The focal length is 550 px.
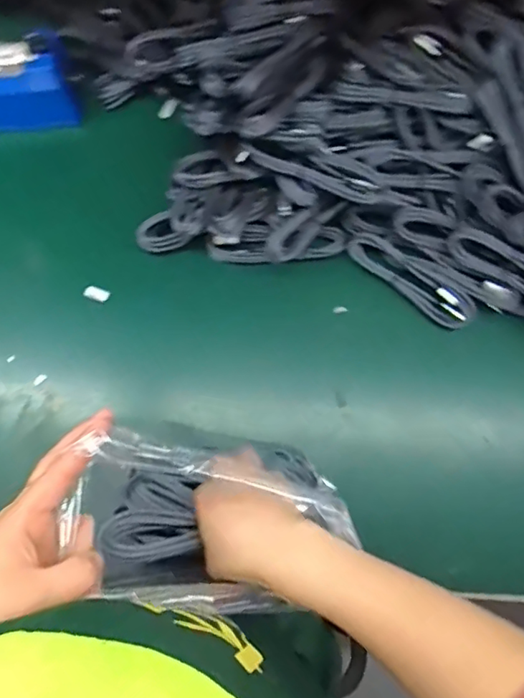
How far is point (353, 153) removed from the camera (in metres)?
0.630

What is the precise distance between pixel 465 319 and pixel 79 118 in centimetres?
53.2

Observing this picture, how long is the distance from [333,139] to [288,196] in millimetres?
84

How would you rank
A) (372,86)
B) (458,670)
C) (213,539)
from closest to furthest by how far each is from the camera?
(458,670) < (213,539) < (372,86)

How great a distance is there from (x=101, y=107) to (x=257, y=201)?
0.808 feet

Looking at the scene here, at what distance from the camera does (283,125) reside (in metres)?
0.577

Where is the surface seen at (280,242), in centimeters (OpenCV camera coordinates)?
(2.0, -11.6, 60.3)

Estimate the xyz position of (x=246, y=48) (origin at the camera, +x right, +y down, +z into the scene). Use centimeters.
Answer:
(-1.7, -32.8, 60.3)

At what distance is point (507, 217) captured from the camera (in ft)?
1.960

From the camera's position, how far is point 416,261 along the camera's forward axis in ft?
2.125

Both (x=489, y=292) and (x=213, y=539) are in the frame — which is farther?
(x=489, y=292)

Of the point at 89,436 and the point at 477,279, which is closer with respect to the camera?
the point at 89,436

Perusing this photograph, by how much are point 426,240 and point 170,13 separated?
41.0 centimetres

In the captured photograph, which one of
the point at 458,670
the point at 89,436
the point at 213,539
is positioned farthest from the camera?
the point at 213,539

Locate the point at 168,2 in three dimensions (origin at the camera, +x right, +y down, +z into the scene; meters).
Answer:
(-0.111, -0.413, 0.660)

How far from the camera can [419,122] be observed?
0.614m

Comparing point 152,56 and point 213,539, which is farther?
point 152,56

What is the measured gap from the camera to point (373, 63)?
1.982 ft

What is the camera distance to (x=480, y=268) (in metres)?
0.622

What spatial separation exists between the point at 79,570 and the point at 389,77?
562mm

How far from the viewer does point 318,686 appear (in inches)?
16.88

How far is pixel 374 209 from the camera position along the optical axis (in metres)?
0.645

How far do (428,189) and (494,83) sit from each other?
120 millimetres
